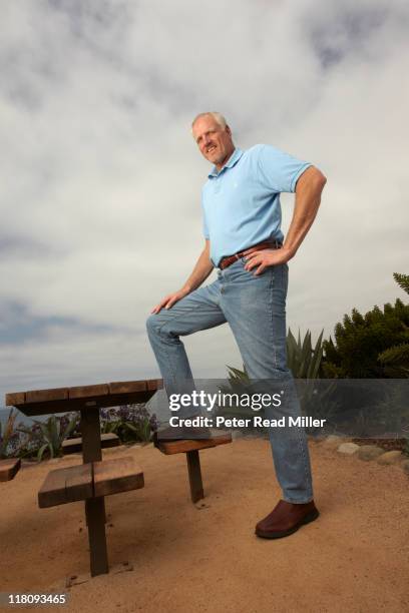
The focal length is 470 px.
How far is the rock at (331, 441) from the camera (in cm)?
442.2
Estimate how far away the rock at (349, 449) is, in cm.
411.3
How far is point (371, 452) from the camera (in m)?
3.908
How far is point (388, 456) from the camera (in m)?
3.705
